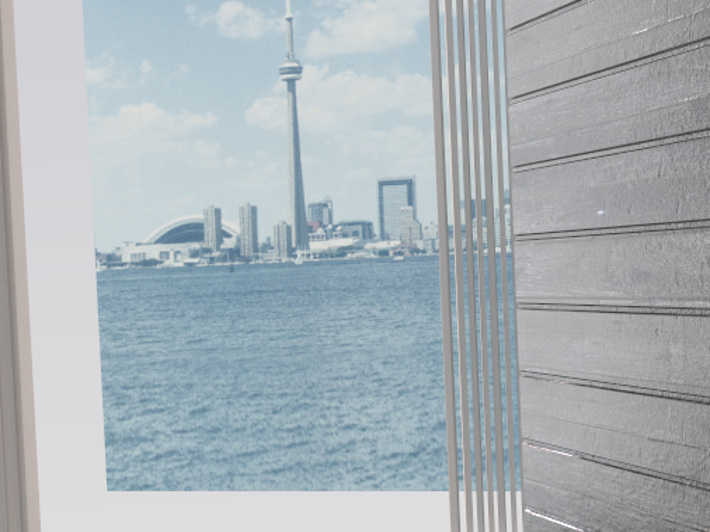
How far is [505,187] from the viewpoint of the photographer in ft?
103

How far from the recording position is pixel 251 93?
106ft

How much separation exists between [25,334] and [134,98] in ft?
103

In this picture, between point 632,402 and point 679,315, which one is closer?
point 679,315

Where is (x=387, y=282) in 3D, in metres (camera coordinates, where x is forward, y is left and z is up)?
(31.91, -0.83, -0.43)

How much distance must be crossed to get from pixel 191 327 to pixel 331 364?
154 inches

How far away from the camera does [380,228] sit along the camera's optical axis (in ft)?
105

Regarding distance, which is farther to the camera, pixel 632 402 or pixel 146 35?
pixel 146 35

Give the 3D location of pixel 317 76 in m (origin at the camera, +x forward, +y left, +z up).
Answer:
(32.15, 0.97, 4.85)

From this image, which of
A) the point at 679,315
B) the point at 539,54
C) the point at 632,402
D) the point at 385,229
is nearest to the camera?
the point at 679,315

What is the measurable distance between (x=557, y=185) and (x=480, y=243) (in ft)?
2.14

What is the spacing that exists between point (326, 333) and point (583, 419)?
1185 inches

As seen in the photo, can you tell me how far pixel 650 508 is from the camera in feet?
6.44

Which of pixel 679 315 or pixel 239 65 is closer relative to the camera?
pixel 679 315

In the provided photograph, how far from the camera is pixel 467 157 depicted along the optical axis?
2833mm

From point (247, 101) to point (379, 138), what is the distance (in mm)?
3615

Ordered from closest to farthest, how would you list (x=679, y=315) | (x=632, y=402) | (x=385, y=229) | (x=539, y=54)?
(x=679, y=315) → (x=632, y=402) → (x=539, y=54) → (x=385, y=229)

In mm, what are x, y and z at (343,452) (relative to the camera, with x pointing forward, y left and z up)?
(32138, 313, -4829)

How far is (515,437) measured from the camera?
31397 millimetres

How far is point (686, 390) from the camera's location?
6.11 feet

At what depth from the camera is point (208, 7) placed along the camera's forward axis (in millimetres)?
32648

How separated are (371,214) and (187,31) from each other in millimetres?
6883

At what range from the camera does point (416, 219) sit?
31770 millimetres
